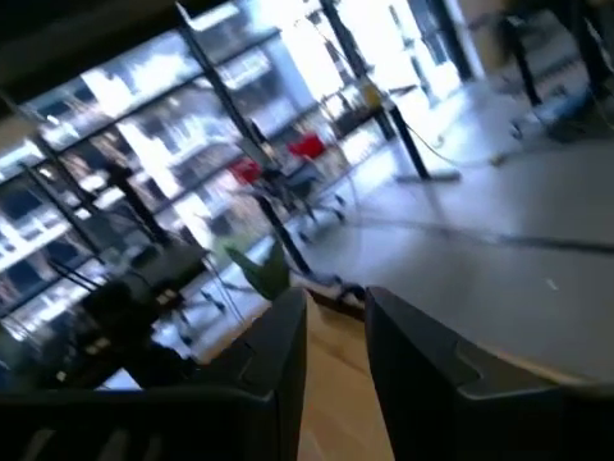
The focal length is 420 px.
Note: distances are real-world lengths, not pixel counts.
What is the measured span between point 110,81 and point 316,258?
71.32 inches

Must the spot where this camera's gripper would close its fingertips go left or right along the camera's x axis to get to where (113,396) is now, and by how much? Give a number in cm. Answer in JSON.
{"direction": "left", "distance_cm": 2.5}

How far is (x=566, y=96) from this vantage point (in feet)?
9.499

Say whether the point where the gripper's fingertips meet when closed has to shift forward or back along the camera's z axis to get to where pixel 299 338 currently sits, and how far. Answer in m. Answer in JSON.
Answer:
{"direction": "back", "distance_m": 0.028}

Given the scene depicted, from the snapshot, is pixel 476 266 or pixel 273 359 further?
pixel 476 266

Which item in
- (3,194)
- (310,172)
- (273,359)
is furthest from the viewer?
(310,172)

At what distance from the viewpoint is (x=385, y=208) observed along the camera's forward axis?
10.489 feet

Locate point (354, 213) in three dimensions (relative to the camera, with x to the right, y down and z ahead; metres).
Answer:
(0.388, -0.139, 3.398)

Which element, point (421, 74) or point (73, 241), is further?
point (421, 74)

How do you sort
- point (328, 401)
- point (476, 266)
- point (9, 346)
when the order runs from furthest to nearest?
point (476, 266) > point (9, 346) > point (328, 401)

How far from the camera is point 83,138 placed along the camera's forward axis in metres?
2.561

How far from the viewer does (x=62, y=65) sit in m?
2.474

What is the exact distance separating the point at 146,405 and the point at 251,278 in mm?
877

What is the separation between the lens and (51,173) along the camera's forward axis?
8.219ft

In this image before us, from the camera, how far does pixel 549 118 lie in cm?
287.9

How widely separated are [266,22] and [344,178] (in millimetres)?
1410

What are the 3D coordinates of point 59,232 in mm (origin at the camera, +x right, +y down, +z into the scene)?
(-1500, 12, 2468)

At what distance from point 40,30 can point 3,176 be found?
0.886 meters

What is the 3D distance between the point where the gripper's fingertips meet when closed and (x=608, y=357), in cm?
164.4

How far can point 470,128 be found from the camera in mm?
3532

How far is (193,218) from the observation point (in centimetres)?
296.4

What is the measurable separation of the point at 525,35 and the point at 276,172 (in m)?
2.060

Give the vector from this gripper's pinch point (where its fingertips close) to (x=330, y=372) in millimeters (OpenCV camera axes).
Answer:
(36, 244, 662)

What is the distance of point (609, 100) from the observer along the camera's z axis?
8.880 ft

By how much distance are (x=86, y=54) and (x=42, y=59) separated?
24.3cm

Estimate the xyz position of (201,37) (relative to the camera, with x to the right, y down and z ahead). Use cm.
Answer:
(-73.0, -132.8, 284.9)

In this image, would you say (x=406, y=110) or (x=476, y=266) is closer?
(x=476, y=266)
